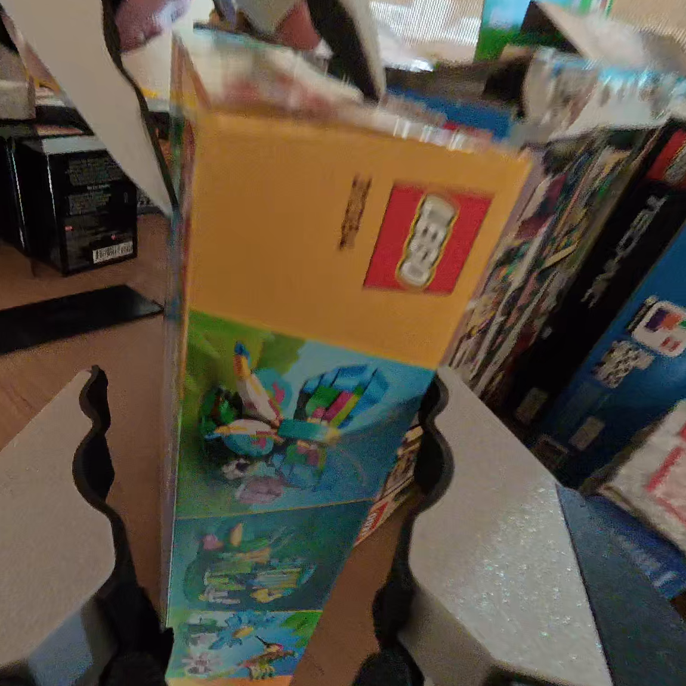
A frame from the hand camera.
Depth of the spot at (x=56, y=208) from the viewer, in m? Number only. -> 0.486
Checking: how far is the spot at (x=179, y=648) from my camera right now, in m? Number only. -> 0.156
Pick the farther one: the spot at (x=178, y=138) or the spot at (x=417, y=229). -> spot at (x=178, y=138)
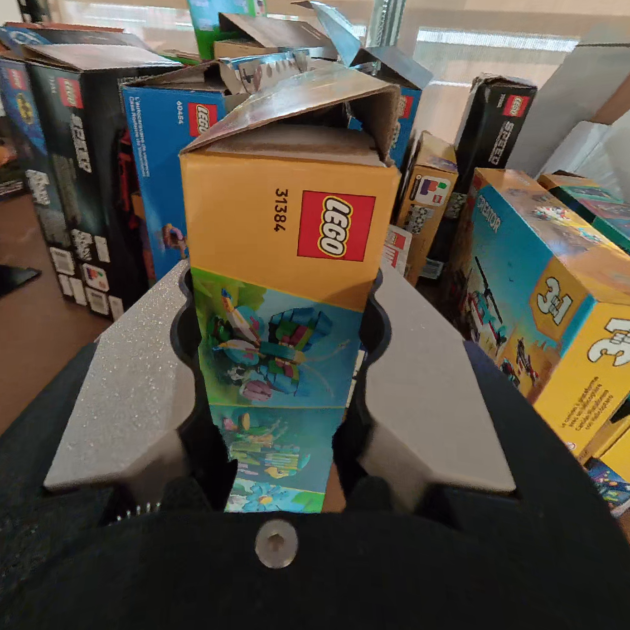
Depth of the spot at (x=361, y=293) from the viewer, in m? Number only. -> 0.117
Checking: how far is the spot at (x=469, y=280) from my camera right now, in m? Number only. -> 0.388
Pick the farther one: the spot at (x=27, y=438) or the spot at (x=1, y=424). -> spot at (x=1, y=424)
